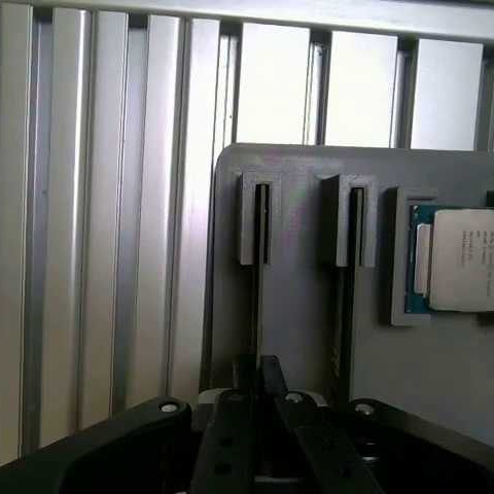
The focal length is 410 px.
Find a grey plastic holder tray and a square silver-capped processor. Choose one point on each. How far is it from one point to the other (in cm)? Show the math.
Grey plastic holder tray: pixel (468, 373), depth ≈ 17.9 cm
Square silver-capped processor: pixel (475, 242), depth ≈ 16.1 cm
Offset across the image ≈ 5.9 cm
Depth offset = 17.9 - 16.1 = 1.8 cm
Total distance = √(offset across the image² + depth offset²) = √(5.9² + 1.8²) = 6.2 cm
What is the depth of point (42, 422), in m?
0.18
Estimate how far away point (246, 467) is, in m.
0.08
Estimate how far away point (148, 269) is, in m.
0.18
